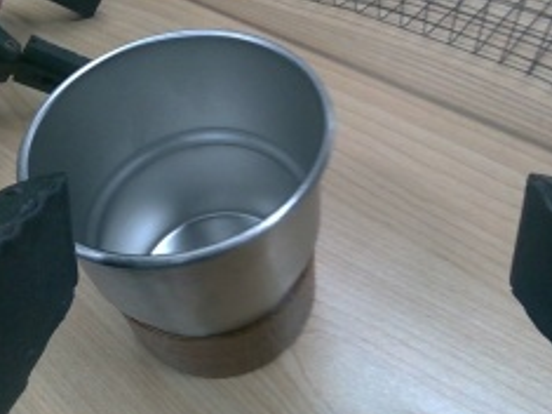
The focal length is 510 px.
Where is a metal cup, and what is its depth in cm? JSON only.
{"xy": [182, 130], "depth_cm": 17.5}
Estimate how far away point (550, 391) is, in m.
0.155
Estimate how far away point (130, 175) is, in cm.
17.5
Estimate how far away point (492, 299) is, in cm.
17.5
